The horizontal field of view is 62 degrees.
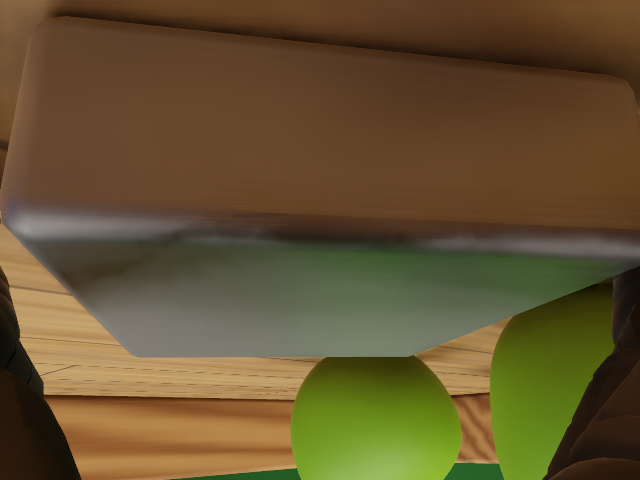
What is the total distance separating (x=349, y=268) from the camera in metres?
0.08

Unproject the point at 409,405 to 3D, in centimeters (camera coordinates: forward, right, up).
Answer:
(35.5, 6.0, -11.0)

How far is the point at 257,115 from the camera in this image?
0.08 meters

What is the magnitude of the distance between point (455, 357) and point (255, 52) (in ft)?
1.44

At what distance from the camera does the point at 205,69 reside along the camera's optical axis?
77mm

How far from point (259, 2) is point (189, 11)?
11mm

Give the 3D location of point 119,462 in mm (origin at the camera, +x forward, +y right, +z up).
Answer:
(761, -286, -317)

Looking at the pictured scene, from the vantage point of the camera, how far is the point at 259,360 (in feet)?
1.50

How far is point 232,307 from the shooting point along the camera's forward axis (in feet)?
0.35

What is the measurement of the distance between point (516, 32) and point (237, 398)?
917mm

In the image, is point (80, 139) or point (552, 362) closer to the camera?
point (80, 139)

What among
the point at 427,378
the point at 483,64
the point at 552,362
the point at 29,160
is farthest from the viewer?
the point at 427,378

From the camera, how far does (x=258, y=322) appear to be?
0.400 feet

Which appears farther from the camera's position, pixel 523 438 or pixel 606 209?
pixel 523 438

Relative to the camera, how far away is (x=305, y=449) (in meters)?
0.37

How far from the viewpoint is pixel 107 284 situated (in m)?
0.09

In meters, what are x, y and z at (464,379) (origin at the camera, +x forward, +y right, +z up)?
(0.698, 0.189, -0.182)

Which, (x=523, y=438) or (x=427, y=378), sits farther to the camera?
(x=427, y=378)

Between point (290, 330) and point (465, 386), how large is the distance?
0.75 m

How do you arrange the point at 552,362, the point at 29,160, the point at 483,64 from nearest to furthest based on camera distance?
the point at 29,160 → the point at 483,64 → the point at 552,362

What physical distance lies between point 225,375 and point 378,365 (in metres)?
0.24

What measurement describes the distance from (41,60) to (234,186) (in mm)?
32

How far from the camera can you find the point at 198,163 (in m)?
0.07
